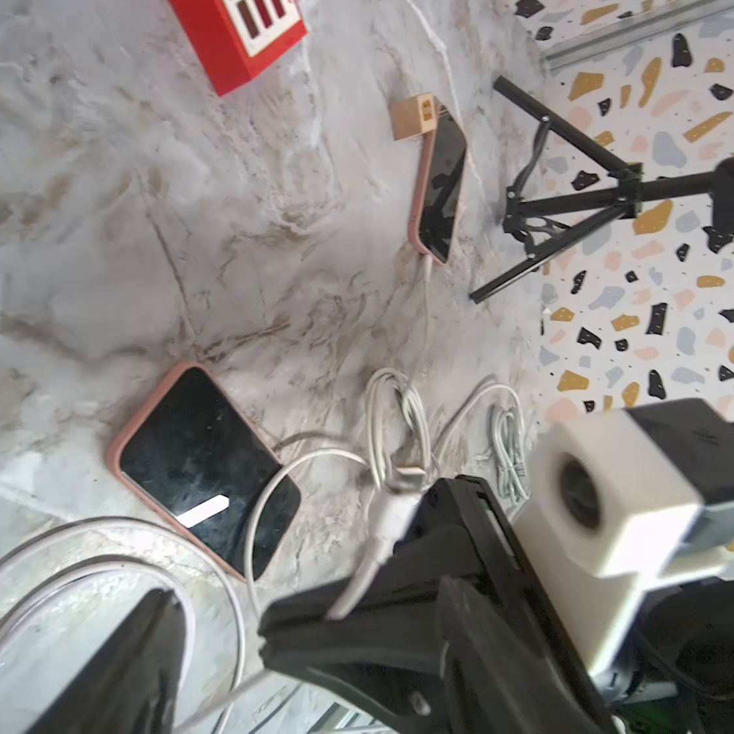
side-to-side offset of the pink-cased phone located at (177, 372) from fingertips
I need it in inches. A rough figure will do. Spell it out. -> left: three inches
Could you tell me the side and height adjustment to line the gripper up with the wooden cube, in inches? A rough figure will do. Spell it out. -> right: four inches / up: four inches
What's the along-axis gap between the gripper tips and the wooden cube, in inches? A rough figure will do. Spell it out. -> fifteen inches
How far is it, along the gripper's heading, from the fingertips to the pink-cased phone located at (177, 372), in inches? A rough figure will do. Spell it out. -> six inches
